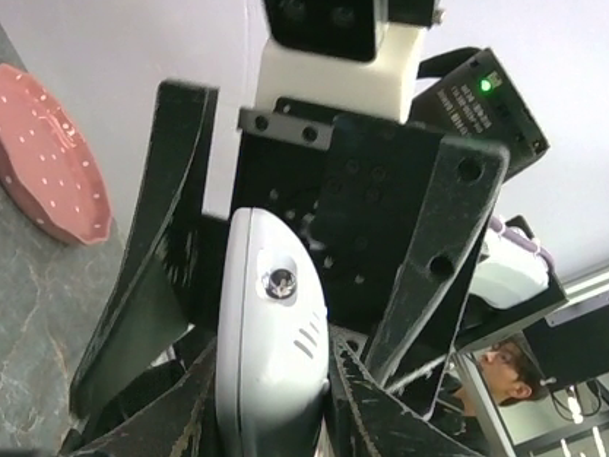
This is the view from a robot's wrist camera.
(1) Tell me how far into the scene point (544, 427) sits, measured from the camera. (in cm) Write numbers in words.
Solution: Four hundred twenty-seven centimetres.
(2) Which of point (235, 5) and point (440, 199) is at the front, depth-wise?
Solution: Point (440, 199).
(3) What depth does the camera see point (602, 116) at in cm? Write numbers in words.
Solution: Seventy-eight centimetres.
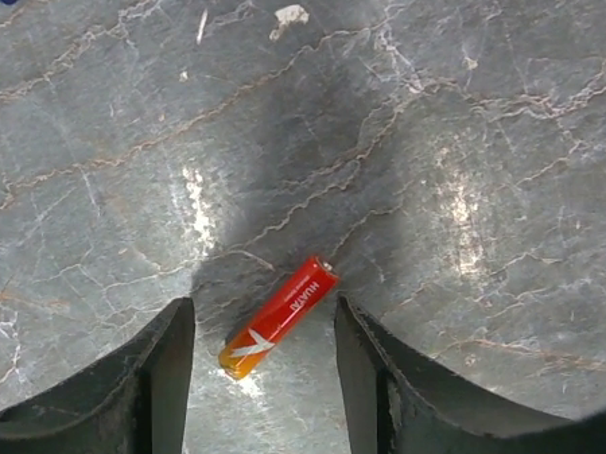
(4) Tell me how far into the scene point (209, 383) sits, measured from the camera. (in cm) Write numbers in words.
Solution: Sixteen centimetres.
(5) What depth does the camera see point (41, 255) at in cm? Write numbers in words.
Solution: Sixteen centimetres.
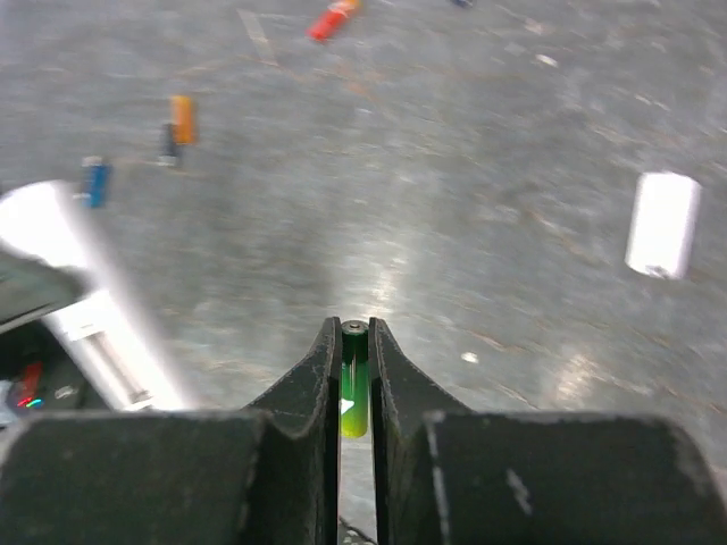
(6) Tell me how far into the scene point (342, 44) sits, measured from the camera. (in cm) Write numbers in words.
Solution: Thirty-four centimetres.
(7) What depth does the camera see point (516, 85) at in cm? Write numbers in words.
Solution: Thirty centimetres.
